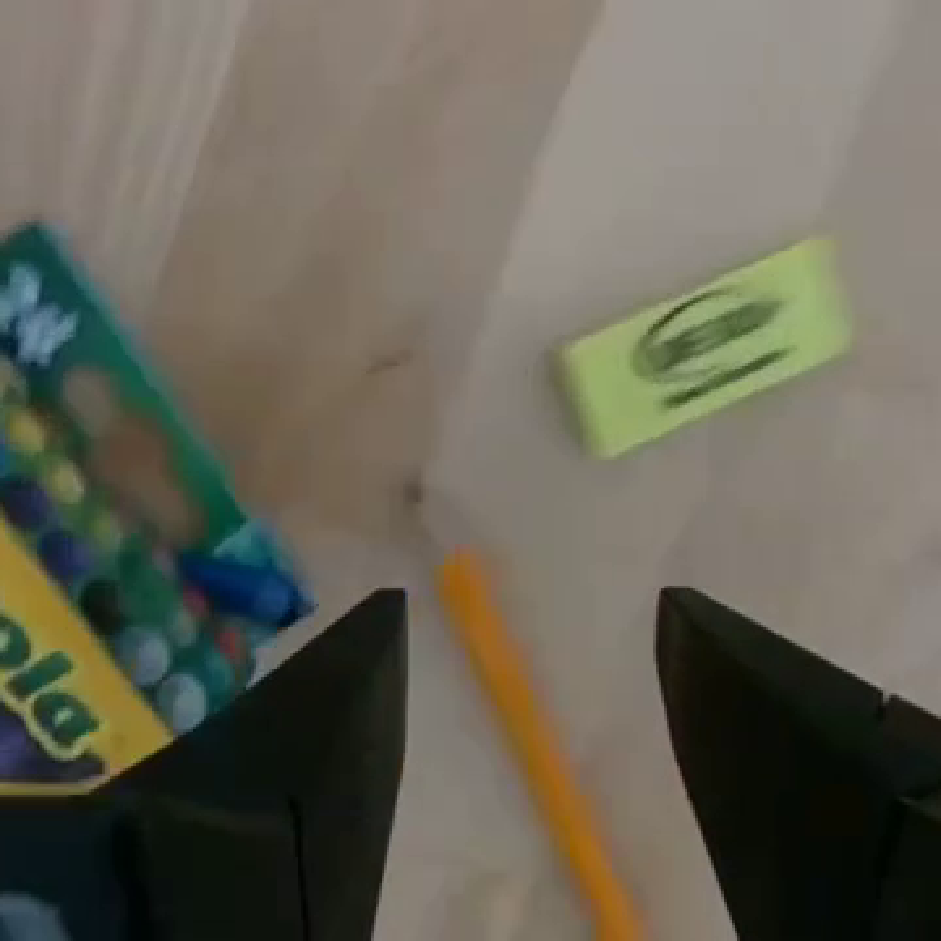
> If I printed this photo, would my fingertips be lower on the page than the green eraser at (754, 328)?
Yes.
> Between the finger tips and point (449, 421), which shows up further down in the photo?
The finger tips.
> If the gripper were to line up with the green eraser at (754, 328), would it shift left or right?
Right.
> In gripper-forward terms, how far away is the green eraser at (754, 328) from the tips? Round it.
4 cm.
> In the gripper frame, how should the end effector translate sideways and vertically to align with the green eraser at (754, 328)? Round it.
Right by 4 cm, up by 3 cm.
